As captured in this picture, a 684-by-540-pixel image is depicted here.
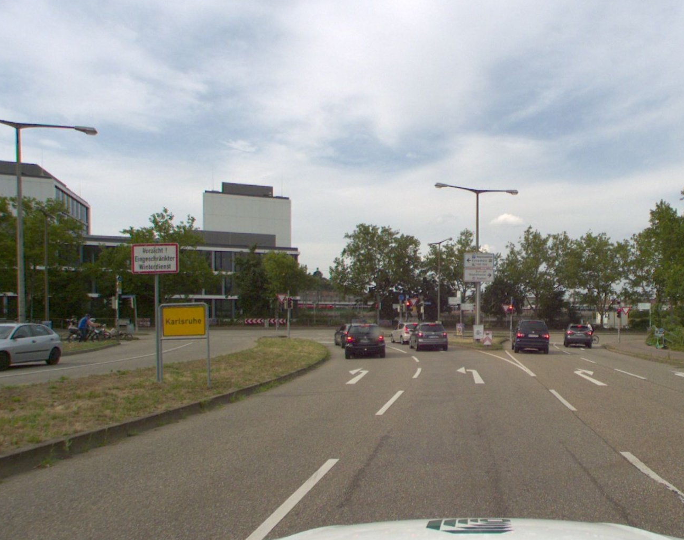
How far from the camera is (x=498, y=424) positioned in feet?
23.5

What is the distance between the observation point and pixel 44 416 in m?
7.80

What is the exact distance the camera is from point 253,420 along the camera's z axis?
8.37 meters

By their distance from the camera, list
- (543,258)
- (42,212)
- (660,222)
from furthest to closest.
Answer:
(543,258), (660,222), (42,212)

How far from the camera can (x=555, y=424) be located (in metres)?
6.93

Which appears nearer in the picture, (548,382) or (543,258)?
(548,382)

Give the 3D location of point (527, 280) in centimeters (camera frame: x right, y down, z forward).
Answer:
(2650, 118, 6979)

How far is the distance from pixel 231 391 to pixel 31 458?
16.0 ft

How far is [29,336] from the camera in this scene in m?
18.7

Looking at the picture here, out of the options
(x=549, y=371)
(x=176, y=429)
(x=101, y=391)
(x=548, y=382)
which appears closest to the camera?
(x=176, y=429)

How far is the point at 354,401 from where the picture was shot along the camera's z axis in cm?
996

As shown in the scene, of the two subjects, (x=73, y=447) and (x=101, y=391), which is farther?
(x=101, y=391)

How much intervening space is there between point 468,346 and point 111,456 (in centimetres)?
2475

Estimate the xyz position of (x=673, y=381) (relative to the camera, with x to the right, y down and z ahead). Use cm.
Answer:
(892, 291, 1209)

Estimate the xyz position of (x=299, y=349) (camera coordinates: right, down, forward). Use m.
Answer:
(-1.83, 3.79, 25.36)

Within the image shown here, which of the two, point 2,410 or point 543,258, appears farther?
point 543,258

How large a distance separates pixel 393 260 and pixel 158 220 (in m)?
26.9

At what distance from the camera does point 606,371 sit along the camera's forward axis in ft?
49.5

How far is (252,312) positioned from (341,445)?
61.4 metres

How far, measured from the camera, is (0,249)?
55.0m

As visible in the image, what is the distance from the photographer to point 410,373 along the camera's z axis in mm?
15150

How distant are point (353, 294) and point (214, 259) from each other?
26.6m

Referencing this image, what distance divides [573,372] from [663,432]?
8979 millimetres
